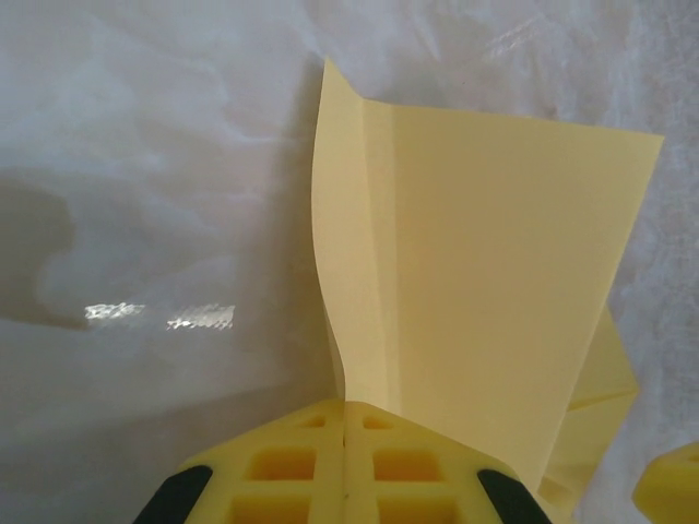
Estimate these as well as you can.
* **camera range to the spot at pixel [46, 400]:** 7.4 centimeters.
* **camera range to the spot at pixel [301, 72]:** 11.2 centimeters.
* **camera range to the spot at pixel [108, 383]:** 8.0 centimeters.
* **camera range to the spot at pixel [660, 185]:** 29.2 centimeters.
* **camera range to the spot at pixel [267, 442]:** 7.1 centimeters.
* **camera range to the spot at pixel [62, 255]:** 7.7 centimeters.
